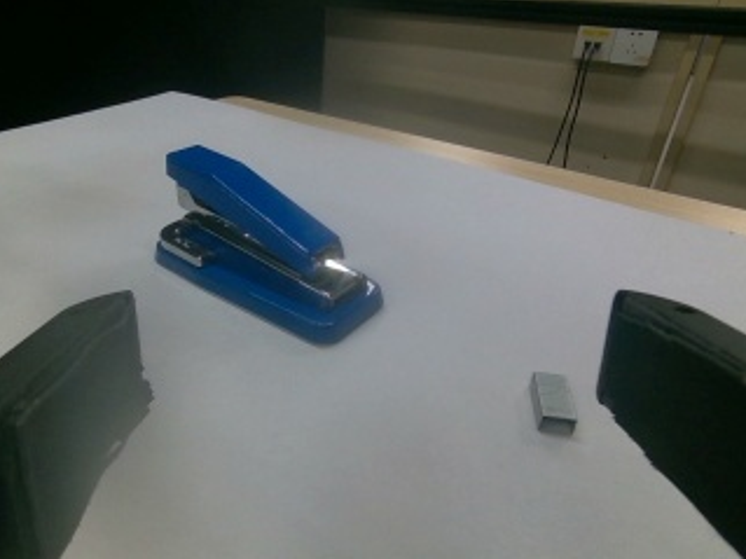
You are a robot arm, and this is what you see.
**What distance is the blue stapler at x=246, y=246 from the camera at? Use cm. Answer in a sentence.**
The camera's distance to the blue stapler at x=246, y=246 comes out to 26.5 centimetres.

**What gripper opening do I need for the blue stapler at x=246, y=246? Use cm. Tell me briefly.**
Edge to edge, the blue stapler at x=246, y=246 spans 5.6 centimetres.

